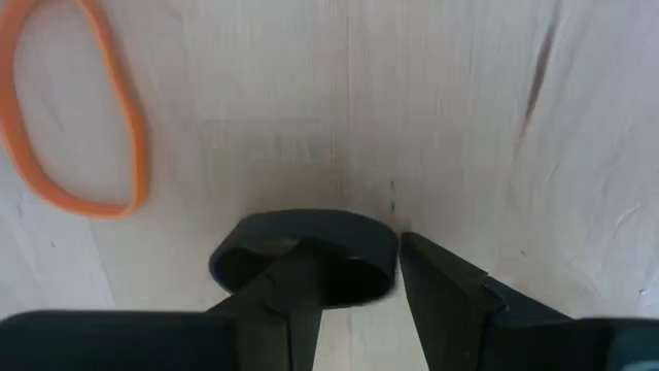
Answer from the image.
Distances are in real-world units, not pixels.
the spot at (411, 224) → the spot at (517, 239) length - 3.2 cm
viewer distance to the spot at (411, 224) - 10.0 cm
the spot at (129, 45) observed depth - 9.1 cm
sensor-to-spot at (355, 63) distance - 8.6 cm
